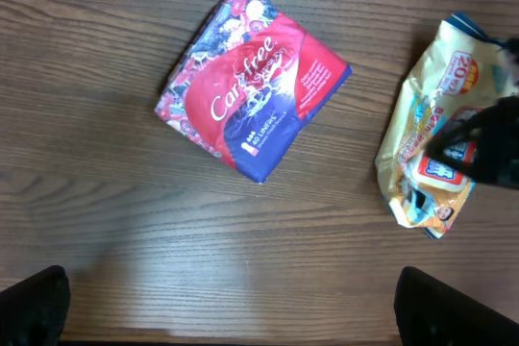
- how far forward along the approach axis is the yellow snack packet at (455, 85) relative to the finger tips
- Approx. 24.1 cm.
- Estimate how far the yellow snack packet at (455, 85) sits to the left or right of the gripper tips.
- Right 22.4 cm.
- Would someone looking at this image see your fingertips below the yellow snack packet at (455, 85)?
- Yes.
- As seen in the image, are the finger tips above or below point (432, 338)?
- Above.
